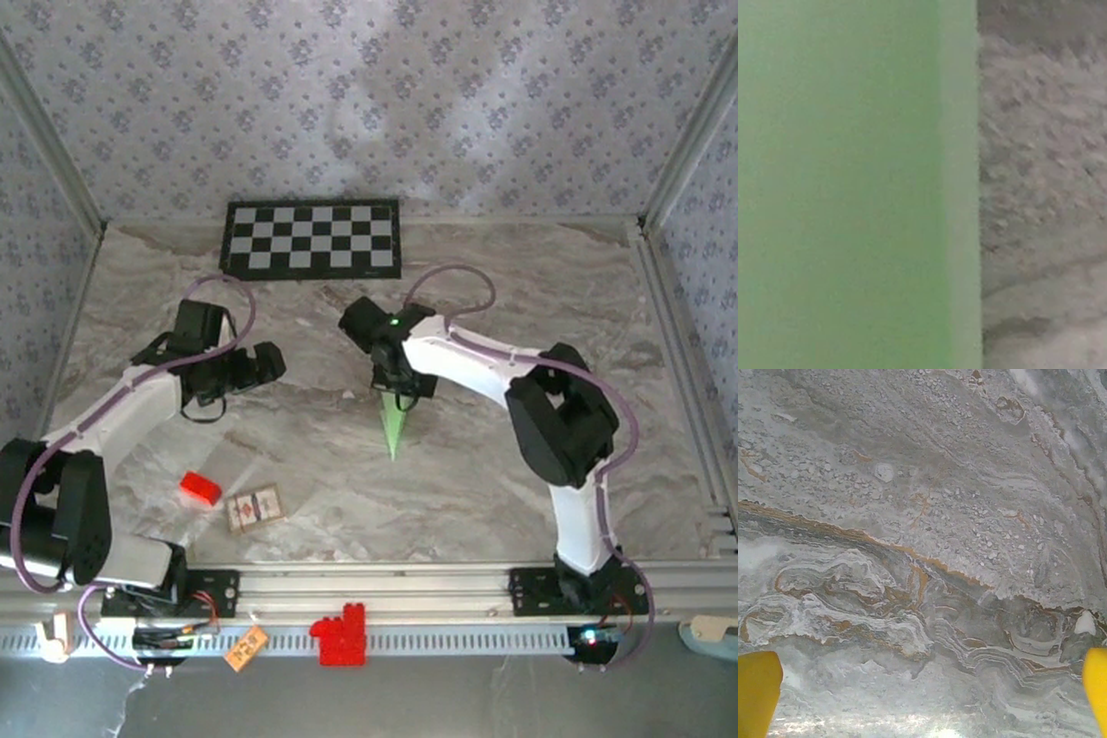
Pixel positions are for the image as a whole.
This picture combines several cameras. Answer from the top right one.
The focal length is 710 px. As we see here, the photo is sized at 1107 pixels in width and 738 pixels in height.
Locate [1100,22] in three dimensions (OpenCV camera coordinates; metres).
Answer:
(0.034, -0.030, 0.133)

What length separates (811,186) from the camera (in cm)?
13.3

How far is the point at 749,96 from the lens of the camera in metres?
0.134

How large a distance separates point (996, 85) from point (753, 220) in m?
0.052

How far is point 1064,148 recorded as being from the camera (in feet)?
0.439

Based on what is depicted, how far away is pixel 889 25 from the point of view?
0.436 ft

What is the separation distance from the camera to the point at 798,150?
0.133m

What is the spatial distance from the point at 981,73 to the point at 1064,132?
0.063 feet

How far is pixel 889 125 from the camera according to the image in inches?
5.23

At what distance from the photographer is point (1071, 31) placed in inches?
5.25

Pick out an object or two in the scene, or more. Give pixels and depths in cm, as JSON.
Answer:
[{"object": "paper plane", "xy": [800, 269], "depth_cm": 13.4}]

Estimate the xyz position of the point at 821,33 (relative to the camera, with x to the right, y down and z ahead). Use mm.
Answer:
(-18, -28, 133)

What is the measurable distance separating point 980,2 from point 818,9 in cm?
3.0

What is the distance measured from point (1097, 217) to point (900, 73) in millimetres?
46

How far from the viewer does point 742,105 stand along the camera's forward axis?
5.26 inches
